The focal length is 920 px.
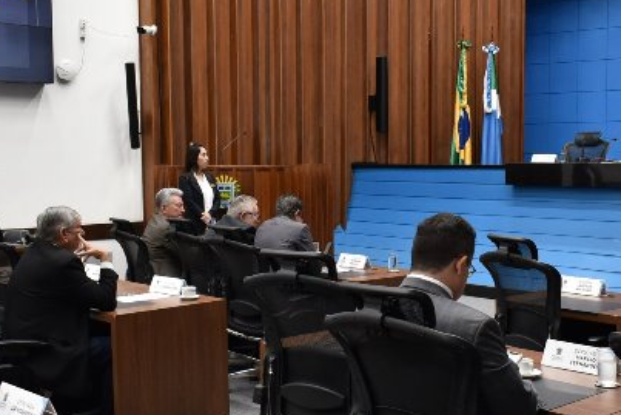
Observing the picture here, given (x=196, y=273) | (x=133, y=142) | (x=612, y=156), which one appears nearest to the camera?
(x=196, y=273)

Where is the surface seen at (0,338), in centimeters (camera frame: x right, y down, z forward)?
(-147, 62, 439)

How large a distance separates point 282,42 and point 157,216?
447 cm

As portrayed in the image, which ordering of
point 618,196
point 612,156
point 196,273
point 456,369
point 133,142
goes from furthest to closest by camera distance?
point 612,156, point 133,142, point 618,196, point 196,273, point 456,369

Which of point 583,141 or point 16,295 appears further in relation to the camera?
point 583,141

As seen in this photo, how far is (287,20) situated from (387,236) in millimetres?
2752

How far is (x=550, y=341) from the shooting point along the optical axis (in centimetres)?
310

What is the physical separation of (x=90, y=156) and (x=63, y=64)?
3.10 feet

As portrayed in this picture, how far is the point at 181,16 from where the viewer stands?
9910mm

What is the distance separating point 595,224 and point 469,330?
579 cm

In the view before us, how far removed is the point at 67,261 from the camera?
13.5 feet

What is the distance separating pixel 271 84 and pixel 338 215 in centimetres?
166

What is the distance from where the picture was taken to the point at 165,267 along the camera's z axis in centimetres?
645

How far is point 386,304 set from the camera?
2.40m

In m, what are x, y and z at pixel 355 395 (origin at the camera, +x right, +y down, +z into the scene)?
(0.13, 0.53, 2.58)

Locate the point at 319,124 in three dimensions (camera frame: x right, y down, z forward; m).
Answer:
(0.11, -0.97, 10.73)

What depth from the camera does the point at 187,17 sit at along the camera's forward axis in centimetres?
999

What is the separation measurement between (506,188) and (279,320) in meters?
5.56

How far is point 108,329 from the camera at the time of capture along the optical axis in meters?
4.74

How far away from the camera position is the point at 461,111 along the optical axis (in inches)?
424

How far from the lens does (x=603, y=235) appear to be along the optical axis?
769cm

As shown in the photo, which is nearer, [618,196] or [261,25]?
[618,196]

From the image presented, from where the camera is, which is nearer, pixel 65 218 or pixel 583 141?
pixel 65 218
